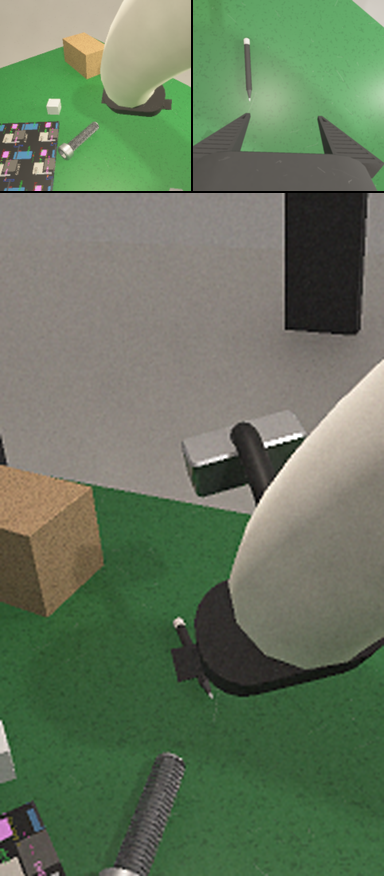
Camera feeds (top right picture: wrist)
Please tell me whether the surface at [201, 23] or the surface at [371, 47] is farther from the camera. the surface at [371, 47]
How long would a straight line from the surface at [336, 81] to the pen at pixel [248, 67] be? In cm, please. roughly 13.0cm
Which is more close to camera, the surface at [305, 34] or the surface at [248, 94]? the surface at [248, 94]
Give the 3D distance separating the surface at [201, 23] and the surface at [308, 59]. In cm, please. roughly 15.7cm
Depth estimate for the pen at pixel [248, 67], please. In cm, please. roughly 16.9cm
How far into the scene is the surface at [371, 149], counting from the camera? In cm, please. roughly 18.9cm
